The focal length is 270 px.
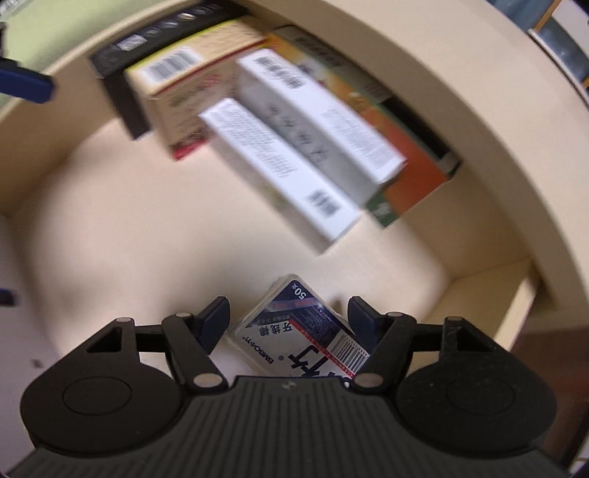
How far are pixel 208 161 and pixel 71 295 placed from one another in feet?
0.453

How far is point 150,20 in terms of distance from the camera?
0.428 ft

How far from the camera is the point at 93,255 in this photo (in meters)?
0.155

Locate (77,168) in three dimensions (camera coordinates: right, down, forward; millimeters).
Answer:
(-172, -54, 171)

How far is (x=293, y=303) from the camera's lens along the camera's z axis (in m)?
0.123

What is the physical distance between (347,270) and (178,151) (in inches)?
5.48

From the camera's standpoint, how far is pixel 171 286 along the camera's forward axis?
15.6cm

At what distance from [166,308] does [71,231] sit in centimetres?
9.8

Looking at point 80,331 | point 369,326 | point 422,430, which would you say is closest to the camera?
point 422,430

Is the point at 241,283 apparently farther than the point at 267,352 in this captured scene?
Yes

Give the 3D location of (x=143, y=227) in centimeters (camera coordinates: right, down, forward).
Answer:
(-9.6, -0.5, 16.5)

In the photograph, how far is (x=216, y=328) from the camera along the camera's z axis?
106 millimetres

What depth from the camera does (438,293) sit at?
0.172 m

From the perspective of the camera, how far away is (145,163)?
0.584 feet

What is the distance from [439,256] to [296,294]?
0.390 ft

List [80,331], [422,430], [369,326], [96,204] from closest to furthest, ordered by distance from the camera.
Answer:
1. [422,430]
2. [369,326]
3. [80,331]
4. [96,204]

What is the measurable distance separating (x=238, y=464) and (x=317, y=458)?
0.041ft

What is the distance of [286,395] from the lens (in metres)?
0.050

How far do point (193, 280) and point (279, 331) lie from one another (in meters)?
0.069

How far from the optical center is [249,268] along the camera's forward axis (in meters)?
0.165

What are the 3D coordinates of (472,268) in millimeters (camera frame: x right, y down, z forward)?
(123, 23, 154)

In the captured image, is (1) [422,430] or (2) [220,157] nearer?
(1) [422,430]

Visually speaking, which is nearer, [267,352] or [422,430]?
[422,430]
